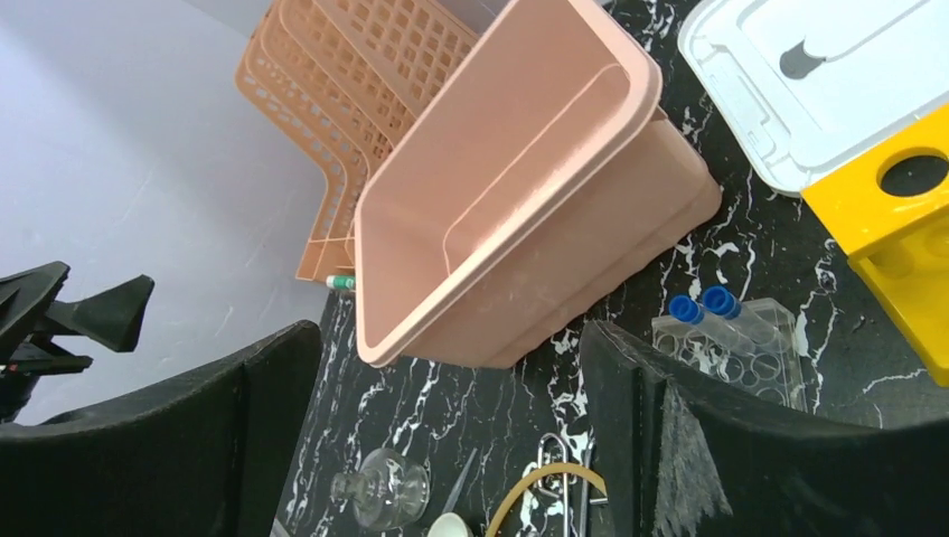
For the part of the yellow rack @ column 896, row 224 to be kept by the crop, which half of the frame should be trimmed off, right or left?
A) left B) right
-> A
If the gripper pushed the yellow rubber tube @ column 537, row 474 sideways away from itself, which way would the yellow rubber tube @ column 537, row 474 slide, right or left, from the camera's view?
A) right B) left
-> A
After a pan to centre the yellow rack @ column 896, row 224 that stops halfway, on which side of centre does the yellow rack @ column 896, row 224 remain, left or right?
A) left B) right
-> B
